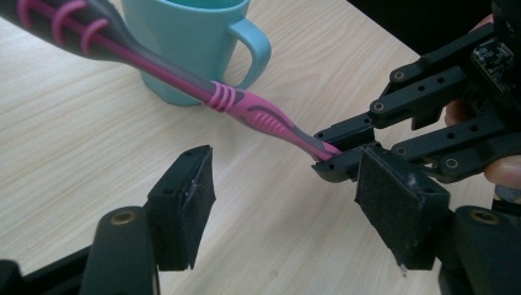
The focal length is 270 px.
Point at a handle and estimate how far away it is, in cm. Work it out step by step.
Pixel: (243, 30)
Opposite edges: (246, 19), (256, 79)
Size in pixels = √((256 − 246)² + (79 − 19)²) = 61 px
Physical size ≈ 3.9 cm
Distance from the camera = focal length × physical size ÷ size in pixels = 270 × 3.9 ÷ 61 = 17.3 cm
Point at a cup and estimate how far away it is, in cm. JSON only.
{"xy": [191, 30], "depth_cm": 16.0}
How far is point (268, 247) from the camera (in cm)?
19.7
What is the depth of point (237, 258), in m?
0.19
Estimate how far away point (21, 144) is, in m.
0.18
